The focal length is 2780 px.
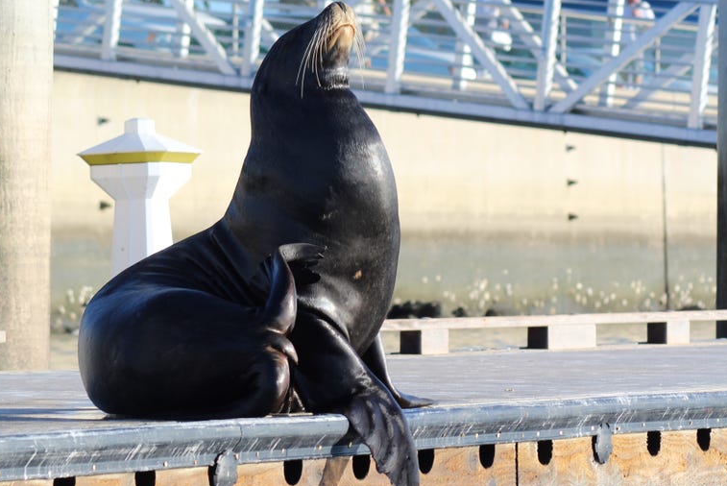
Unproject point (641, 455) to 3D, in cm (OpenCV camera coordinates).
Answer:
(99, 76, 996)

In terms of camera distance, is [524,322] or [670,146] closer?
[524,322]

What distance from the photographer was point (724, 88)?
978 inches

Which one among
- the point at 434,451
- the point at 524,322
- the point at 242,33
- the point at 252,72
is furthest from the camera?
the point at 242,33

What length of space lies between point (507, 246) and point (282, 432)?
2810cm

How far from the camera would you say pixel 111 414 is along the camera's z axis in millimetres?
8802

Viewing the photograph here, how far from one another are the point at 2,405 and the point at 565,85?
2594cm

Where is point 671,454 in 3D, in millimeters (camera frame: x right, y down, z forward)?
(1121, 770, 10117)

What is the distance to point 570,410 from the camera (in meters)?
9.17

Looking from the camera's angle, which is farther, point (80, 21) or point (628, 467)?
point (80, 21)

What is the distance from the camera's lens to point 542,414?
9.01m

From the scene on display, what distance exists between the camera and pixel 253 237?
29.4ft

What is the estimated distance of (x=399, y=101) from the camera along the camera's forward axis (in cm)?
3442

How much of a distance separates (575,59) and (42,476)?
42755 mm

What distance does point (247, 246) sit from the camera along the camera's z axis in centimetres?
898

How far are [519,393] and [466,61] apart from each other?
2675 centimetres

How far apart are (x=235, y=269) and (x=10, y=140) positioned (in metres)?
8.05

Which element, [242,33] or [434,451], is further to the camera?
[242,33]

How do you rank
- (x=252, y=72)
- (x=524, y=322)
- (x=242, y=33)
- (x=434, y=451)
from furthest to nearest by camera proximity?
(x=242, y=33) → (x=252, y=72) → (x=524, y=322) → (x=434, y=451)

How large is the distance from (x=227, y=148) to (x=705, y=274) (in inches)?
287

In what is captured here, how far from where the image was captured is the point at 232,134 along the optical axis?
3384 centimetres

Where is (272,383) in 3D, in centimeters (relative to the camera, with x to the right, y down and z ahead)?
(-27, 41, 817)

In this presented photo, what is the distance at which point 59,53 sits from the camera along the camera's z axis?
33.8m
